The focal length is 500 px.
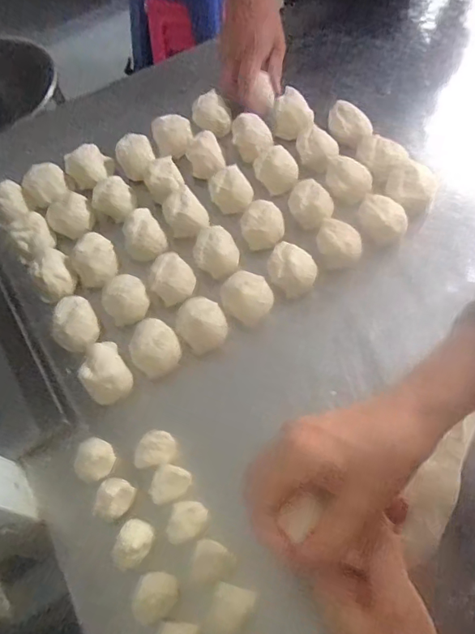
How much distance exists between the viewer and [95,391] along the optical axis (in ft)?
1.541

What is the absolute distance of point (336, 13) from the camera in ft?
2.393

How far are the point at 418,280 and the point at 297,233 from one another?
14.0 cm

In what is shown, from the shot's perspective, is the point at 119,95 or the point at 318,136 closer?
the point at 318,136

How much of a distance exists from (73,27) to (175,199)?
2113 mm

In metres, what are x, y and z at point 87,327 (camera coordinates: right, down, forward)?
(-0.150, 0.010, 0.506)

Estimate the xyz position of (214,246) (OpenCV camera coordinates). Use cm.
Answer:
(-2.4, -7.3, 52.4)

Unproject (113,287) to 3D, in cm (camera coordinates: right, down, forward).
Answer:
(-12.7, -3.0, 51.5)

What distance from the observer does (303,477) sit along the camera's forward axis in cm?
29.6

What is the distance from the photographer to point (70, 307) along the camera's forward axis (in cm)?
50.7

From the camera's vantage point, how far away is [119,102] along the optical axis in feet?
2.508

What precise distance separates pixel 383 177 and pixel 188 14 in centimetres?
132.1

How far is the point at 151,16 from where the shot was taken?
1545 mm

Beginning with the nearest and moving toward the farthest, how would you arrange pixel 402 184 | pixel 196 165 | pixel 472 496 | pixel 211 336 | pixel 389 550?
pixel 389 550
pixel 472 496
pixel 211 336
pixel 402 184
pixel 196 165

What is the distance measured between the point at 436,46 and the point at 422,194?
1.018 feet

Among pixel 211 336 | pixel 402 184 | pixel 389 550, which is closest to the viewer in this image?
pixel 389 550

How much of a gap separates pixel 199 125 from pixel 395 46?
0.313 m

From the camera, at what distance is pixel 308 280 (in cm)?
50.6

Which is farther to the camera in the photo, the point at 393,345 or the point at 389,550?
the point at 393,345

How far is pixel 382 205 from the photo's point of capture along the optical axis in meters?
0.534

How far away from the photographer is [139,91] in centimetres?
75.8

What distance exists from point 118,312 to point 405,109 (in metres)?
0.450

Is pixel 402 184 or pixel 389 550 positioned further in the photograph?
pixel 402 184
